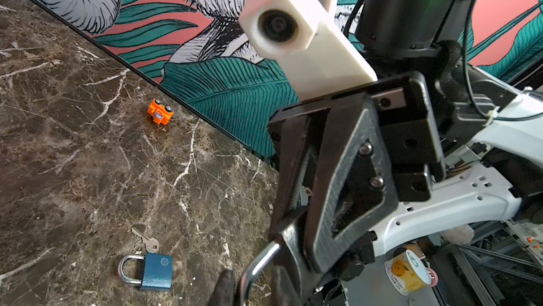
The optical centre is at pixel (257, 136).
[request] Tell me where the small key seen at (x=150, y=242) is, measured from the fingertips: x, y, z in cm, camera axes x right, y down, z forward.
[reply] [-12.9, 8.4, 24.7]
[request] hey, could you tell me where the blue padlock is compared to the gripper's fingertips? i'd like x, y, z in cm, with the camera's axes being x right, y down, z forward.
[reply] [-10.9, 11.0, 21.0]
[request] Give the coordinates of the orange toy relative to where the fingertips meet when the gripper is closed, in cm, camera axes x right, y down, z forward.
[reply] [-16.5, -8.6, 39.2]
